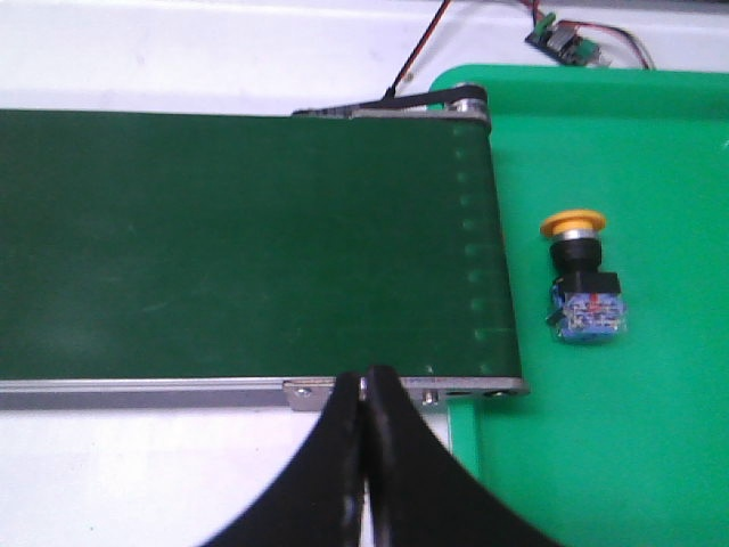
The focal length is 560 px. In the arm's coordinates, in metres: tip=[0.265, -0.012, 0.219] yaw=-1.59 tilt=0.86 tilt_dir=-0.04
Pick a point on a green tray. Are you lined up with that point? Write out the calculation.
Green tray: at (611, 456)
Spot straight below the gripper: (365, 509)
Error right in the picture ≈ 0.136 m
Error up in the picture ≈ 0.027 m
Picture right, in the arm's axes = (cos(yaw), sin(yaw)) = (cos(-1.59), sin(-1.59)) = (-0.019, -1.000)
Picture up, in the arm's axes = (-sin(yaw), cos(yaw)) = (1.000, -0.019)
Move = error right × picture right + error up × picture up = 0.136 × (-0.019, -1.000) + 0.027 × (1.000, -0.019) = (0.024, -0.137) m
Goal = tip + move = (0.265, -0.012) + (0.024, -0.137) = (0.289, -0.149) m
Distance to move = √(0.024² + (-0.137)²) = 0.139 m
Lined up (within 0.02 m)? 0.139 ≥ 0.02, so no
